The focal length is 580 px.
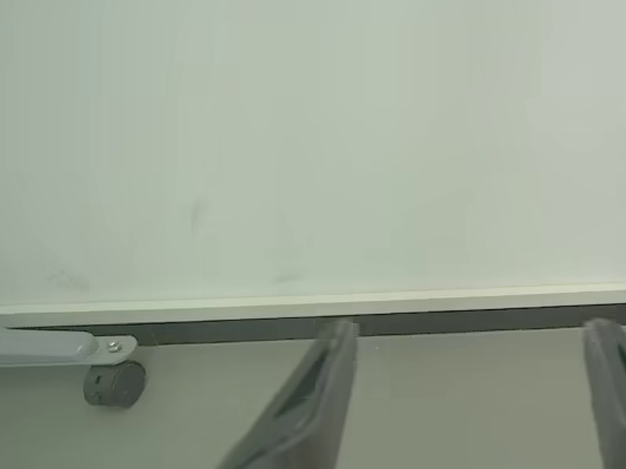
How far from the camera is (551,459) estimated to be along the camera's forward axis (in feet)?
1.758

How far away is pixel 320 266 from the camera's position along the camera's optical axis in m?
0.692

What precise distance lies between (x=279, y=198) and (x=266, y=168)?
34mm

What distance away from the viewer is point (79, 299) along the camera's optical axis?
0.771m

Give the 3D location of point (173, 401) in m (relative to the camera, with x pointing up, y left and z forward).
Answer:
(-0.195, 0.159, 0.706)

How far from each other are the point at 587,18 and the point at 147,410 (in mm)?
619

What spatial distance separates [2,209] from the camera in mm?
715

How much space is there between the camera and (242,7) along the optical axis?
55.6 centimetres

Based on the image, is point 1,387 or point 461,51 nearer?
point 461,51

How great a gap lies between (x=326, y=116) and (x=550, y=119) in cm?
21.9

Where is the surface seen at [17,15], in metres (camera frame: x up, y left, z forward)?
(0.185, 0.247, 0.596)

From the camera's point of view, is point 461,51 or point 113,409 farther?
point 113,409

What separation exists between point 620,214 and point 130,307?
1.924 feet

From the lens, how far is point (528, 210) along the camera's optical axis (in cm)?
60.9

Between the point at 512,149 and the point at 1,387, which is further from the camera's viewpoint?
the point at 1,387

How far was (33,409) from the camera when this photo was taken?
734mm

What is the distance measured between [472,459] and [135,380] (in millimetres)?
401

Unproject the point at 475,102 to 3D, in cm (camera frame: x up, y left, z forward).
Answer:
(12.9, -15.6, 55.9)

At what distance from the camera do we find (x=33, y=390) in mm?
760

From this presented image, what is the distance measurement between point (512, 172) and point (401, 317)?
0.231 m

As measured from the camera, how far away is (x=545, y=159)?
0.574 m
